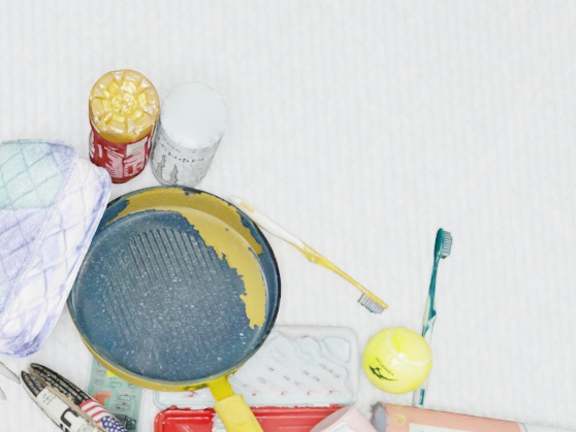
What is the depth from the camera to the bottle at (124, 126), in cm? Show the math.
Edges: (123, 69), (123, 183)
Actual size across the view ≈ 10.1 cm
Apparent size = 183 - 69 = 114 px
Focal length ≈ 950 px
Depth = focal length * actual size / apparent size = 950 * 10.1 / 114 = 84.2 cm
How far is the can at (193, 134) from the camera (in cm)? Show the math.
Edges: (198, 82), (172, 186)
Actual size across the view ≈ 9.7 cm
Apparent size = sqrt((198 - 172)^2 + (186 - 82)^2) = 107 px
Depth = focal length * actual size / apparent size = 950 * 9.7 / 107 = 86.1 cm
